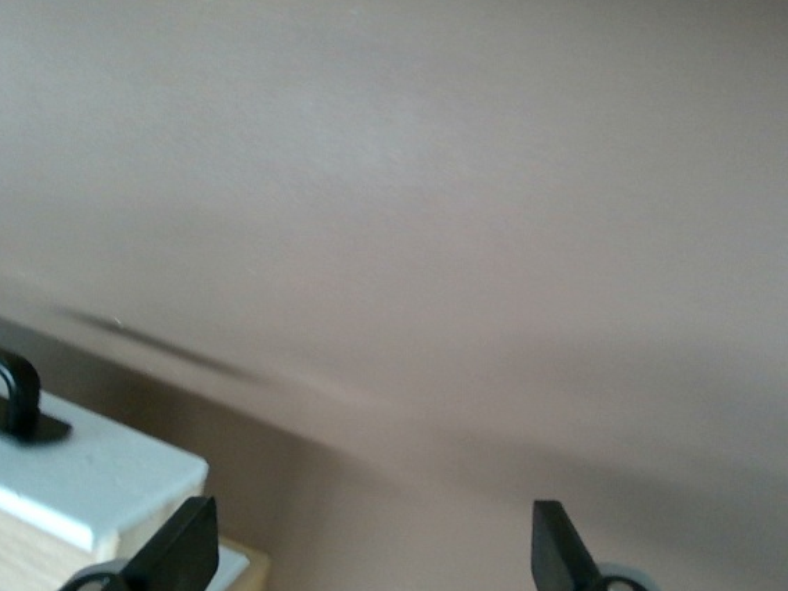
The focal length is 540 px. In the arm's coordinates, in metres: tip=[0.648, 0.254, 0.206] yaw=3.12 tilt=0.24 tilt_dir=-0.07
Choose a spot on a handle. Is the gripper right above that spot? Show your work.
Handle: pixel (15, 369)
Spot straight below the gripper: (469, 372)
Error right in the image ~ -0.213 m
Error up in the image ~ 0.023 m
Image right, in the arm's axes = (cos(yaw), sin(yaw)) = (cos(3.12), sin(3.12)) = (-1.000, 0.022)
Image up, in the arm's axes = (-sin(yaw), cos(yaw)) = (-0.022, -1.000)
Move = error right * image right + error up * image up = -0.213 * (-1.000, 0.022) + 0.023 * (-0.022, -1.000) = (0.212, -0.028) m
Target = tip + move = (0.648, 0.254) + (0.212, -0.028) = (0.860, 0.226) m
Length of the move = sqrt(0.212**2 + (-0.028)**2) = 0.214 m
Lined up (within 0.02 m)? 0.214 >= 0.02, so no
